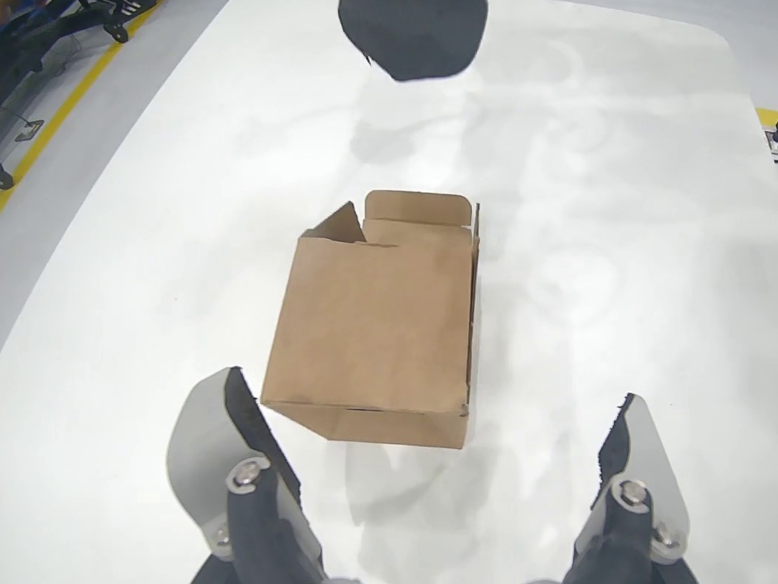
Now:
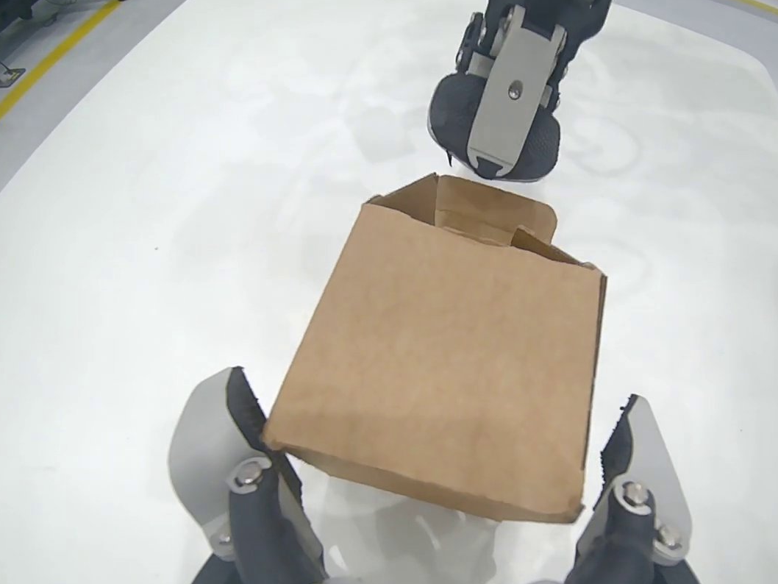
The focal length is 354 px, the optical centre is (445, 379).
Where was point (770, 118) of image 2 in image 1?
[735, 92]
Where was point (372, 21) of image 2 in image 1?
[348, 59]
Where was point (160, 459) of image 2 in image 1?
hidden
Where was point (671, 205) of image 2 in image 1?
[627, 196]
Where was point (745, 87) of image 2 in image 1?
[710, 64]
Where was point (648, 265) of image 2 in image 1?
[602, 256]
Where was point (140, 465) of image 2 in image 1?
hidden
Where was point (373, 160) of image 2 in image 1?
[355, 192]
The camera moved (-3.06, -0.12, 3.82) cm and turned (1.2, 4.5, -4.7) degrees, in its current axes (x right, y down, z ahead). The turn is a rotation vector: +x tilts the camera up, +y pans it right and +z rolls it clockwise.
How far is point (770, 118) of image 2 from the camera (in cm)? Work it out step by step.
Match in image 1: (735, 92)
Lens distortion: too large to triangulate
Depth by eye ≈ 31.6 cm
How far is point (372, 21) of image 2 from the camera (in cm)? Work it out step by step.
Match in image 1: (348, 59)
Lens distortion: too large to triangulate
Depth by eye ≈ 29.0 cm
